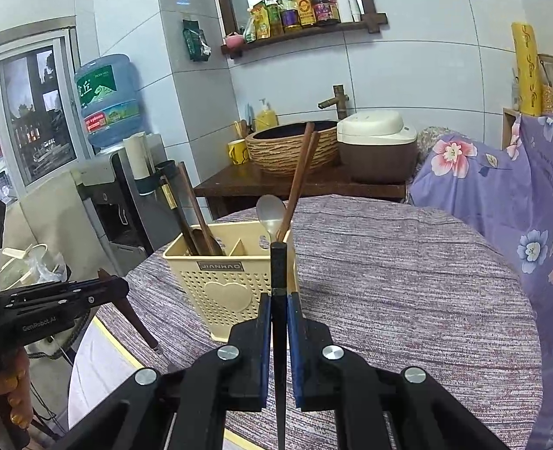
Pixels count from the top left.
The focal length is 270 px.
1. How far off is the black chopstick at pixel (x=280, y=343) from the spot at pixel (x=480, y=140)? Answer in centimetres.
125.0
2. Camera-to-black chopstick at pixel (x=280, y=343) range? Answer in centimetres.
11.1
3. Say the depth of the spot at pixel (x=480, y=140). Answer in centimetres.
87.5
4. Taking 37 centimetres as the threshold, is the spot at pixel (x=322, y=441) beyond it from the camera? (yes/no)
No
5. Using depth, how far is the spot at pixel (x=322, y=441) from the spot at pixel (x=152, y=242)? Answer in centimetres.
104.7
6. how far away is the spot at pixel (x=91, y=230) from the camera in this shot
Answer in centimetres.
106.3
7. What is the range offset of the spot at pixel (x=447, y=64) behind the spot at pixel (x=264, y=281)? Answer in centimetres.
52.1
